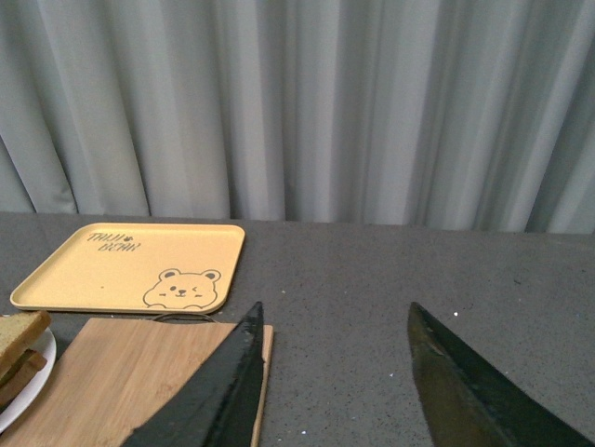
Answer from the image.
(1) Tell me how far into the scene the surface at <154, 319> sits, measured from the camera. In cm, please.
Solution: About 48.2 cm from the camera.
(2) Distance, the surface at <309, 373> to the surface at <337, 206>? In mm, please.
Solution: About 381 mm apart.
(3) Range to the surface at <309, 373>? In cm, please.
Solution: Looks like 41.8 cm.
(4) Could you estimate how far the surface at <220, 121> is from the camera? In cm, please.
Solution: 66.0 cm.
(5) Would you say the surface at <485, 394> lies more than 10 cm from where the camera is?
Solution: no
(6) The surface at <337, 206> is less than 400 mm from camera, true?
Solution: no
